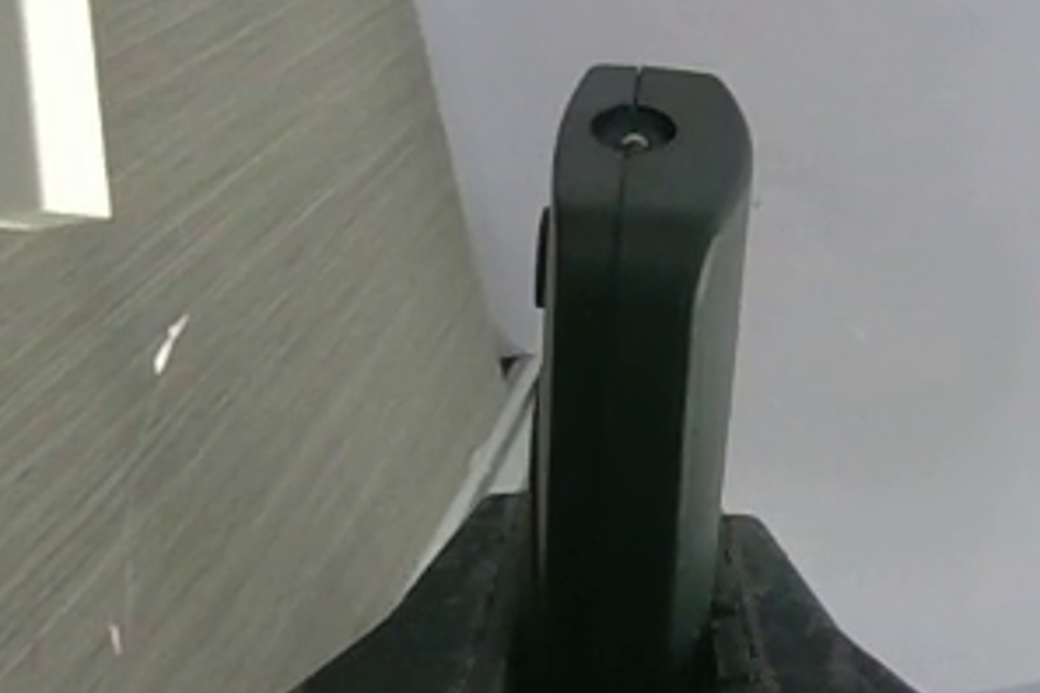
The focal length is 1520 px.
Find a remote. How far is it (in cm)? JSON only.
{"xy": [642, 302], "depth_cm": 9.0}
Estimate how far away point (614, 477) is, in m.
0.093
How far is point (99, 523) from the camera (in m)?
0.401
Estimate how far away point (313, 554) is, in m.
0.523
